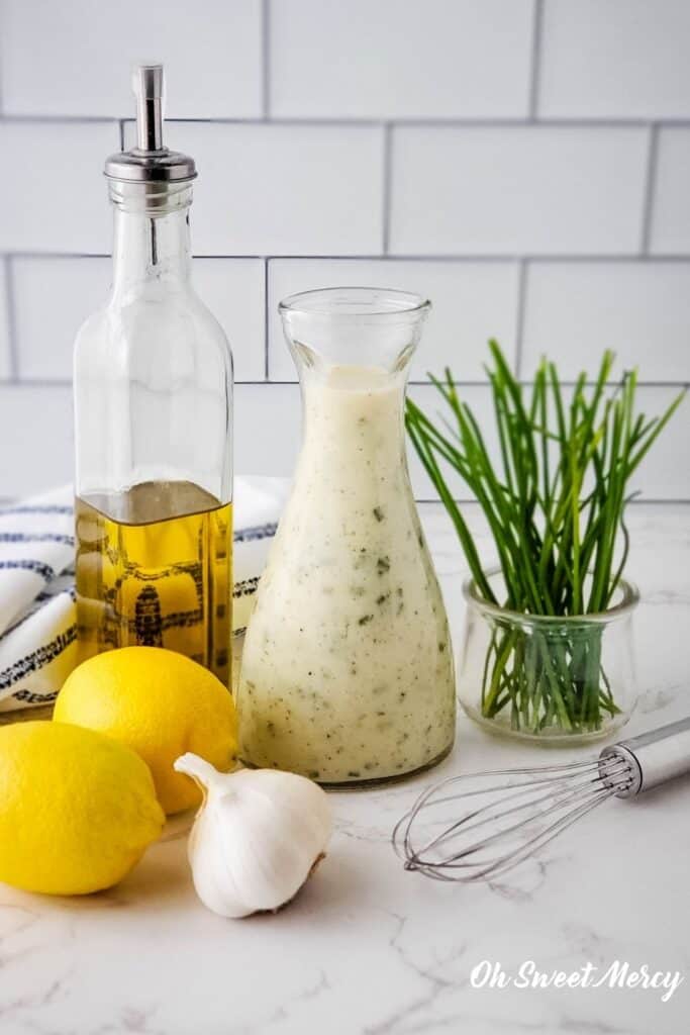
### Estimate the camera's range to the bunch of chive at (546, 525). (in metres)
0.825 metres

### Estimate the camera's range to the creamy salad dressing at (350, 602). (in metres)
0.791 metres

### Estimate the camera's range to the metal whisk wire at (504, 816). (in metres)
0.800 metres

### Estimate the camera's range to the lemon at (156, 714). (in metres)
0.774 metres

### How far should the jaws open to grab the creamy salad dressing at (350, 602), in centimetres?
7.1 centimetres

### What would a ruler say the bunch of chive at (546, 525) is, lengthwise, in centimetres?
14.6 centimetres

